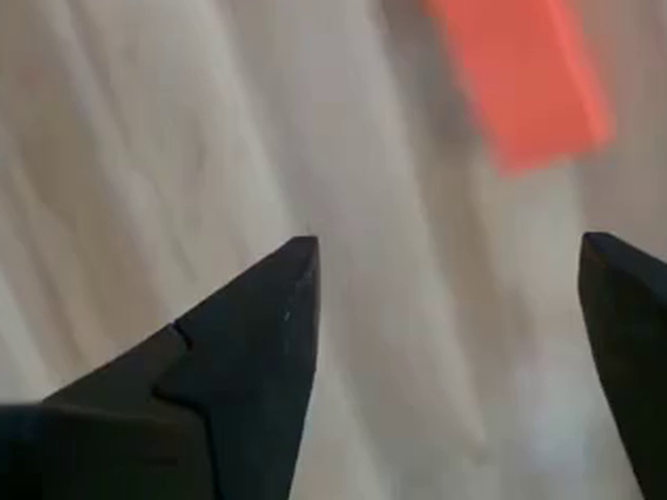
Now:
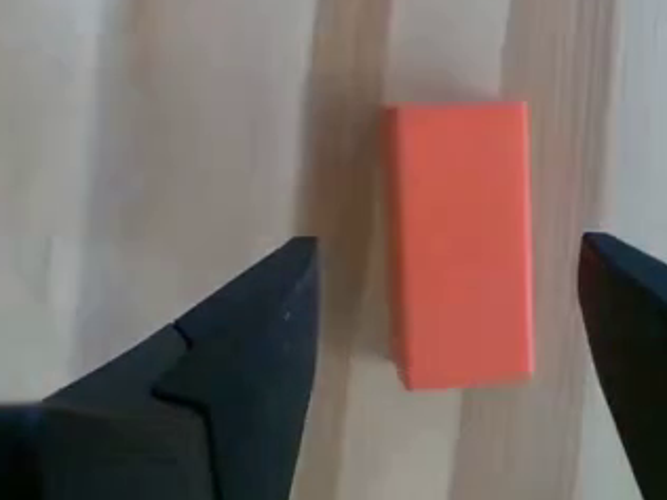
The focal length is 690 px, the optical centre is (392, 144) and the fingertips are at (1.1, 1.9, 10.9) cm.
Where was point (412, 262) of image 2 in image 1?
[465, 70]
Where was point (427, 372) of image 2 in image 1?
[508, 157]
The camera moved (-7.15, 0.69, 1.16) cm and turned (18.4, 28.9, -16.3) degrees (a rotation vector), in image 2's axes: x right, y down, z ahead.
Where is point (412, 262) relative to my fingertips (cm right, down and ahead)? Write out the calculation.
Match in image 1: (465, 70)
Lens distortion: small
Corrected for the turn = (465, 70) rotated by (-18.4, -28.9, 16.3) degrees = (87, 271)
Parallax in x = 87 − 412 = -325 px
Pixels from centre = 87 − 392 = -305 px
Depth = (focal length × move right − pixels from centre × move ahead) / parallax = (690 × (-7.15) − (-305) × 1.16) / (-325) = (-4933.5 − (-353.8)) / (-325) = -4579.7 / (-325) = 14.1 cm
Right of the camera = (x − centre x) × depth / focal length = (412 − 392) × 14.1 / 690 = 0.4 cm
Down from the camera = (y − centre y) × depth / focal length = (262 − 144) × 14.1 / 690 = 2.4 cm
Offset = (right, down, depth) − fingertips = (0.4, 2.4, 14.1) − (1.1, 1.9, 10.9) = (-0.7, 0.5, 3.2) cm
Between the fingers? no
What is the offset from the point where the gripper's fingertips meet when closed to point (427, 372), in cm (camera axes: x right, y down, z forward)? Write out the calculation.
Match in image 1: (508, 157)
Lens distortion: small
Corrected for the turn = (508, 157) rotated by (-18.4, -28.9, 16.3) degrees = (102, 379)
Parallax in x = 102 − 427 = -325 px
Pixels from centre = 102 − 392 = -290 px
Depth = (focal length × move right − pixels from centre × move ahead) / parallax = (690 × (-7.15) − (-290) × 1.16) / (-325) = (-4933.5 − (-336.4)) / (-325) = -4597.1 / (-325) = 14.1 cm
Right of the camera = (x − centre x) × depth / focal length = (427 − 392) × 14.1 / 690 = 0.7 cm
Down from the camera = (y − centre y) × depth / focal length = (372 − 144) × 14.1 / 690 = 4.7 cm
Offset = (right, down, depth) − fingertips = (0.7, 4.7, 14.1) − (1.1, 1.9, 10.9) = (-0.4, 2.8, 3.2) cm
Between the fingers? no
